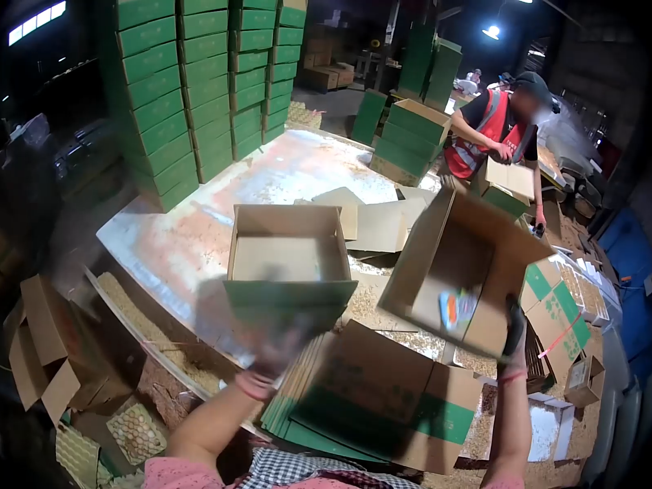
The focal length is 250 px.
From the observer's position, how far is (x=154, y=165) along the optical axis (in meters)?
0.665

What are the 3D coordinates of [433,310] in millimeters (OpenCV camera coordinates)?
(173, 106, 366)

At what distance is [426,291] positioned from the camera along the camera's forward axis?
0.369m

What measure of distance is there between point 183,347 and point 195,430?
50.7 centimetres

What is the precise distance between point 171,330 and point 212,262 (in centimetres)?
28.9

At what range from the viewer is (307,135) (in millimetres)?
1328

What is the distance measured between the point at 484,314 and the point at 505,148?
35.15 inches

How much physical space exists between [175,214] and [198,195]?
0.419ft

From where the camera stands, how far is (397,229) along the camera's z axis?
0.798 metres

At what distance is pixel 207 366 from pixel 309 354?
360 mm

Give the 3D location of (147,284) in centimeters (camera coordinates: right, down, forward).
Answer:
(-55.4, 12.7, 62.8)

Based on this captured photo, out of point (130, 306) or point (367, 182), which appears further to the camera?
point (367, 182)

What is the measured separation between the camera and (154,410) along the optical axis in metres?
0.896

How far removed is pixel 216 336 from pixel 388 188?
0.926 metres

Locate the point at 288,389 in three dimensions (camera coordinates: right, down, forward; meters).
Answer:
(-0.083, 0.330, 0.496)

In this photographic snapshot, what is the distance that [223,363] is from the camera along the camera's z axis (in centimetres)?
66.9

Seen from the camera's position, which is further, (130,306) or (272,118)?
(272,118)

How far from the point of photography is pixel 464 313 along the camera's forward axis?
1.187 feet

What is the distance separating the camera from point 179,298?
0.628 meters

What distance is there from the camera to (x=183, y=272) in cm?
68.6
